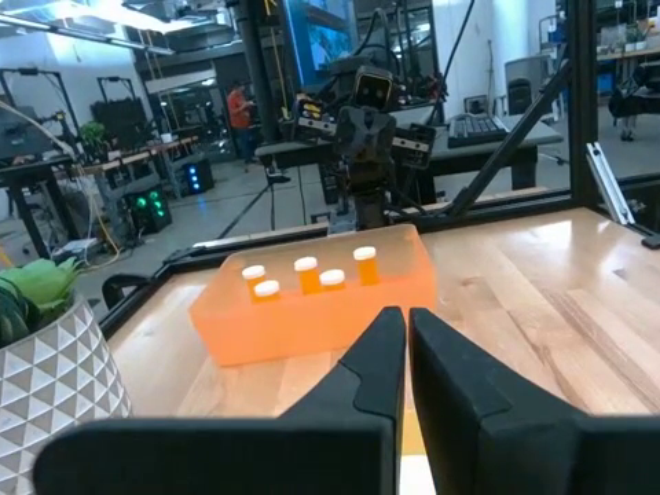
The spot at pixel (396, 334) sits 8.7 centimeters from the camera.
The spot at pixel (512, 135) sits 70.5 centimeters from the camera.
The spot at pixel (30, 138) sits 401.6 centimeters from the camera.
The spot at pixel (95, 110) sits 435.3 centimeters from the camera.
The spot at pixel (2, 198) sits 440.3 centimeters from the camera.
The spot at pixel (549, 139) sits 98.9 centimeters from the camera.
